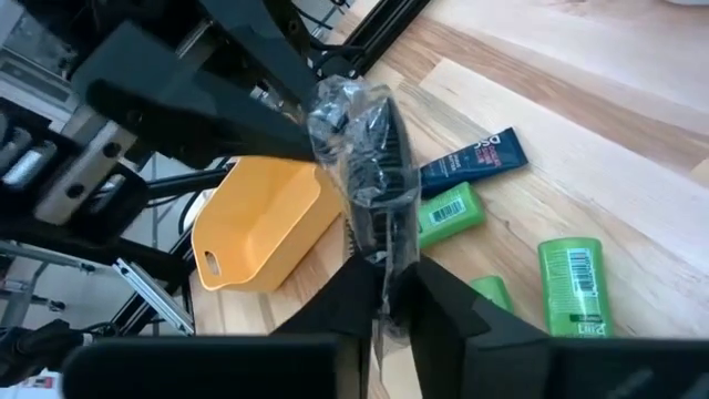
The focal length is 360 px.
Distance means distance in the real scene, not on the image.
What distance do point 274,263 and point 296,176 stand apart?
0.141 meters

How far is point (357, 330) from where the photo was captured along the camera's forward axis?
0.200 feet

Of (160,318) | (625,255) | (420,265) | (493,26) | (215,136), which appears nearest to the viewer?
(420,265)

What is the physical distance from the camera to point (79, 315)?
133.29 inches

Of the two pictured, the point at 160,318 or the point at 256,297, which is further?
the point at 160,318

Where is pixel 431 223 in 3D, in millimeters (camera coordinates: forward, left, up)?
(311, -65, -17)

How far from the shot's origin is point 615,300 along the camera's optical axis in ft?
0.753

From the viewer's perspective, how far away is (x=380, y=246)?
0.300 ft

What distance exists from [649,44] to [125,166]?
0.373m

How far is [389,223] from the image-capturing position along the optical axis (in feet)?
0.296

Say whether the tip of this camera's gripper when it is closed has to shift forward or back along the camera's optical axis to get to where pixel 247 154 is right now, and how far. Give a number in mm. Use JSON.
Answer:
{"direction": "forward", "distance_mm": 28}

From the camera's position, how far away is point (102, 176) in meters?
0.140

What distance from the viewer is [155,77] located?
0.113 m

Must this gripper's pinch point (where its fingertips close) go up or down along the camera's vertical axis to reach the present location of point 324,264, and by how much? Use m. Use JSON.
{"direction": "down", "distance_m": 0.050}

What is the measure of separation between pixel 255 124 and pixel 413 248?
59mm

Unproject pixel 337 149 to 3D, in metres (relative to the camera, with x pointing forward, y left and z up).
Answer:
(0.097, 0.005, 0.015)

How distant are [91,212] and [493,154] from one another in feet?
0.950

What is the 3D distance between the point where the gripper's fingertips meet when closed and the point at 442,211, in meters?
0.211

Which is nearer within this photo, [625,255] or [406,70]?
[625,255]

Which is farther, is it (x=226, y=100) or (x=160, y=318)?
(x=160, y=318)

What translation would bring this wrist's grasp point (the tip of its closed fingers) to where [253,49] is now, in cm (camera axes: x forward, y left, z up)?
(0.4, 4.3, 6.7)

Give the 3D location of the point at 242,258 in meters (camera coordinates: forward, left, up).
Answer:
(0.477, 0.151, -0.072)

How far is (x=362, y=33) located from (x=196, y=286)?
1.530 feet

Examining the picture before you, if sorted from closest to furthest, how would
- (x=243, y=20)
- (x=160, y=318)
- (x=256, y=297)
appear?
(x=243, y=20)
(x=256, y=297)
(x=160, y=318)

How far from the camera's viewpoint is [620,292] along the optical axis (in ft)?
0.754

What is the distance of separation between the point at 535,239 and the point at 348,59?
0.370 m

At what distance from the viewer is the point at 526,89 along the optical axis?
1.108 ft
